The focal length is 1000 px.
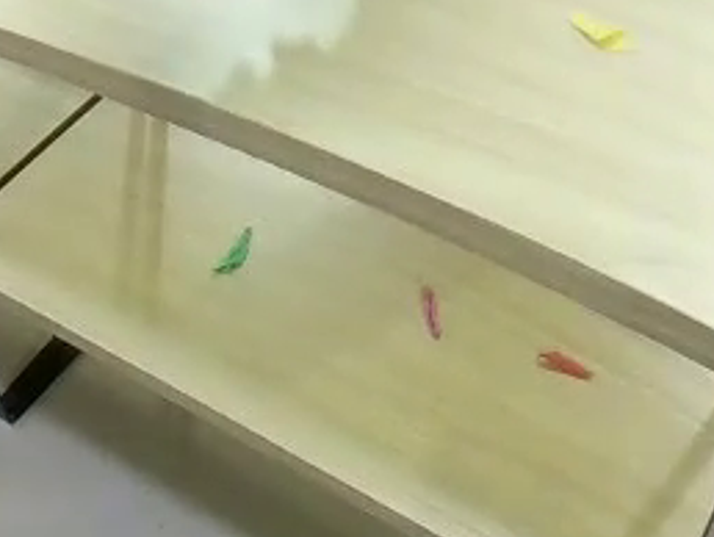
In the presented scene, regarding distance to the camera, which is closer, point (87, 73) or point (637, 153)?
point (637, 153)

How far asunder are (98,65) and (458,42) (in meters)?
0.114

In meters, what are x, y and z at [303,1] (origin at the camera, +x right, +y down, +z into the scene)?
(-0.016, -0.090, 0.328)

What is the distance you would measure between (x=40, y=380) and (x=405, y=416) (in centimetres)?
30.2

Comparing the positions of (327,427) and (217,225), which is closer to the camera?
(327,427)

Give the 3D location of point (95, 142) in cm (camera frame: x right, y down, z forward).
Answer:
(-14.5, -7.3, 54.8)

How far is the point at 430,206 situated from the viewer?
10.83 inches

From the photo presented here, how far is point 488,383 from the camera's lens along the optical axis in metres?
0.445

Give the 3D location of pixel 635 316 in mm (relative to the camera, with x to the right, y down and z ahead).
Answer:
(74, 11, 259)

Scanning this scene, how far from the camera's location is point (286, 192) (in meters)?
0.522

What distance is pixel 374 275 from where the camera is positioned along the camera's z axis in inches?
19.11

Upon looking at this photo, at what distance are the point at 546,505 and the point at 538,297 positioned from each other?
0.363 ft

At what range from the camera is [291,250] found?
49.6 centimetres

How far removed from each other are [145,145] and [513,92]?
0.978 feet

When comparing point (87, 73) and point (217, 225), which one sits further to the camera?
point (217, 225)

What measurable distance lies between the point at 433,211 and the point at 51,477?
1.318ft

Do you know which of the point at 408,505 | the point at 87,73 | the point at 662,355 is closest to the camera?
the point at 87,73

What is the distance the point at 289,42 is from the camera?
31.2 centimetres

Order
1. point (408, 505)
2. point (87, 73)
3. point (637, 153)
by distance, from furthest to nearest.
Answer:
1. point (408, 505)
2. point (87, 73)
3. point (637, 153)

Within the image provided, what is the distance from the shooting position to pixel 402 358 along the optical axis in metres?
0.453

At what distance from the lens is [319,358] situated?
1.483ft

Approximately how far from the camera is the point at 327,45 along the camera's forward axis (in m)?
0.312

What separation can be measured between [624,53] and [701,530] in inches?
8.05
